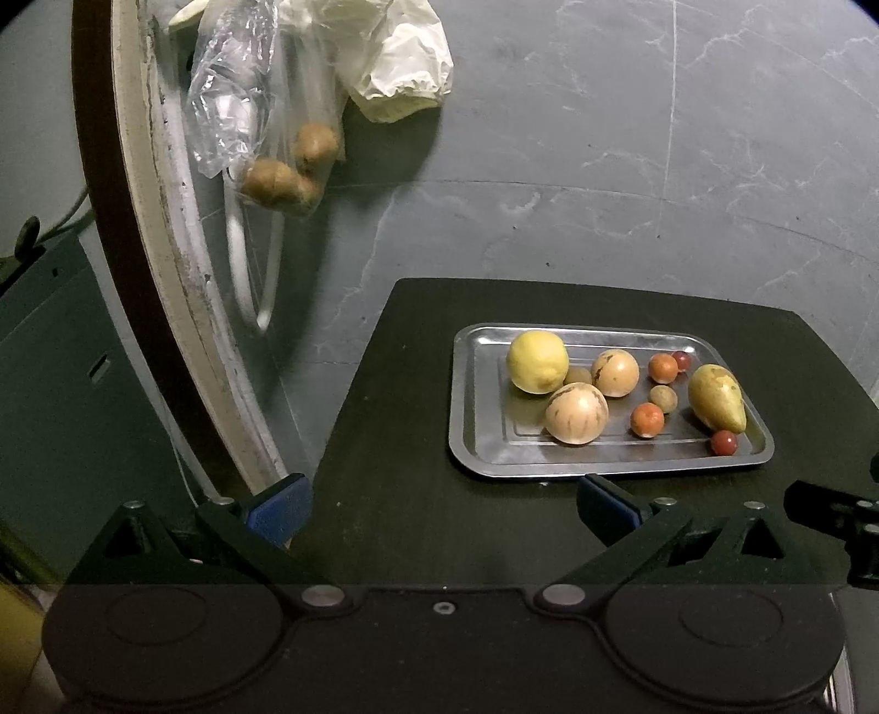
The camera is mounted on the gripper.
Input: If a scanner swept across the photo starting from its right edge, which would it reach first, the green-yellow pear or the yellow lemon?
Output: The green-yellow pear.
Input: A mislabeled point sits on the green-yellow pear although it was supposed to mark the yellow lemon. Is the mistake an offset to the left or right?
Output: Right.
